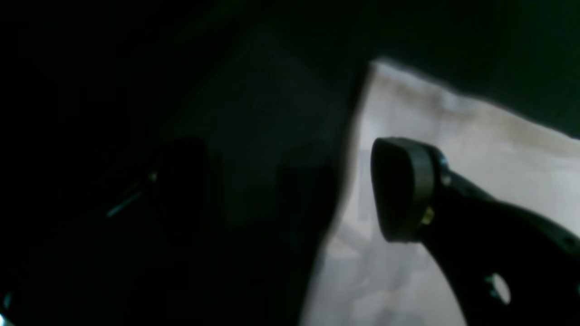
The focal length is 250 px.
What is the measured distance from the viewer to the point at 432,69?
0.515ft

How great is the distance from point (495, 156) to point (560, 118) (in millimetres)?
57

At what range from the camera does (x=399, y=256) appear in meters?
0.170

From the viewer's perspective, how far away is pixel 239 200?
0.151m

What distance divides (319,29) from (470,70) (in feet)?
0.341

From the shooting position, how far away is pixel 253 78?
14.4 centimetres

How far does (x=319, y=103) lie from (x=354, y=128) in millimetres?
27

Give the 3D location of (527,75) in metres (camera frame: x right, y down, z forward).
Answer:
(0.159, -0.062, 0.166)

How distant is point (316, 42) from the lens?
0.477 feet

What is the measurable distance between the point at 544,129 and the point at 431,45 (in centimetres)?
10.8

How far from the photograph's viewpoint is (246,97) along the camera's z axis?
0.144 meters

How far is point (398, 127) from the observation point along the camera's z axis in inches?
6.27

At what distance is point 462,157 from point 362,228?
0.086 meters

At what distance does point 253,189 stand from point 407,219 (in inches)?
3.81

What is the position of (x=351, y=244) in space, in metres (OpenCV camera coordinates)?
(0.038, 0.052, 0.164)

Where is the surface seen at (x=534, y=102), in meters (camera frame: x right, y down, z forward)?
(0.167, -0.045, 0.170)

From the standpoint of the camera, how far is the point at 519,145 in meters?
0.174

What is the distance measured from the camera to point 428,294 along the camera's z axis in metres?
0.178
